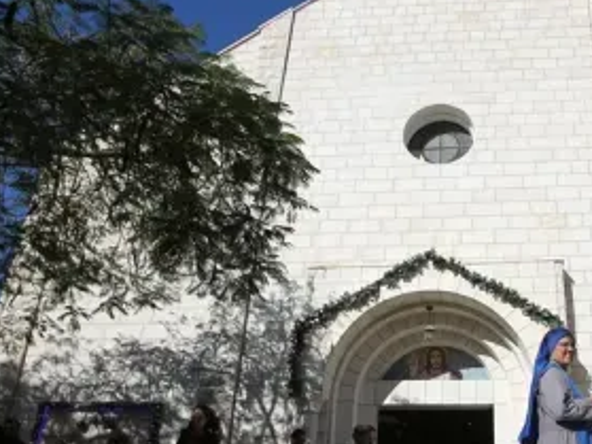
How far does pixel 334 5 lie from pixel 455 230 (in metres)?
5.25

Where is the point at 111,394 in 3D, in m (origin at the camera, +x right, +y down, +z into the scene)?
(-2.42, 2.38, 9.90)

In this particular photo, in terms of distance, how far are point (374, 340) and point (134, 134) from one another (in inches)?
170

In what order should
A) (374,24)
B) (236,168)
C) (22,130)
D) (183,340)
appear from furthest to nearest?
(374,24) → (183,340) → (236,168) → (22,130)

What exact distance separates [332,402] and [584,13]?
7.82 metres

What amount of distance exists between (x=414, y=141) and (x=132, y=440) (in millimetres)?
6044

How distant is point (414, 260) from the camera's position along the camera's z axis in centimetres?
912

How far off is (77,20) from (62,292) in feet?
11.5

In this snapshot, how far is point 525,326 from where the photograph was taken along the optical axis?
8.36 metres

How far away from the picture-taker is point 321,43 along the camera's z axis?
1199cm

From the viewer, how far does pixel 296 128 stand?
1116cm

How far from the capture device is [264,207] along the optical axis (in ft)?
27.1

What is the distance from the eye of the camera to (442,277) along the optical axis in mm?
9017

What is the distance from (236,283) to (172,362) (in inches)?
78.8

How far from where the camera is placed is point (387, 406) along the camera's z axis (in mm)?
9377

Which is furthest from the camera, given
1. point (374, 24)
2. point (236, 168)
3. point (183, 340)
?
point (374, 24)

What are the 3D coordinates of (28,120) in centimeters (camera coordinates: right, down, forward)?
(-207, -81, 610)

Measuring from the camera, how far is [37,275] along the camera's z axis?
34.5 ft

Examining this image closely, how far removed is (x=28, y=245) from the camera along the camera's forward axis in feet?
29.6

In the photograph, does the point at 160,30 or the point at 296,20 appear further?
the point at 296,20

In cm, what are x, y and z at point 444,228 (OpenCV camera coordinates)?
(217, 9, 954)

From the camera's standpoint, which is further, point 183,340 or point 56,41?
point 183,340
